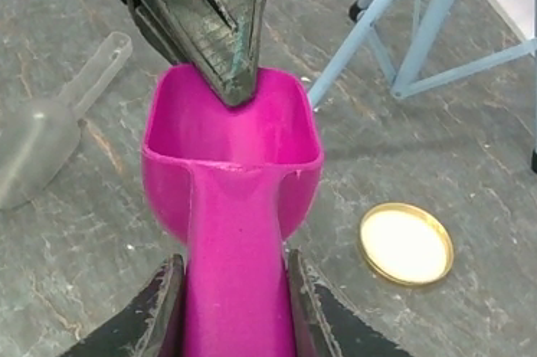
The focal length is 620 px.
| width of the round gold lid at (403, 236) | 8.6 cm |
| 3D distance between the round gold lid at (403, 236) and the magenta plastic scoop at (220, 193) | 44.3 cm |
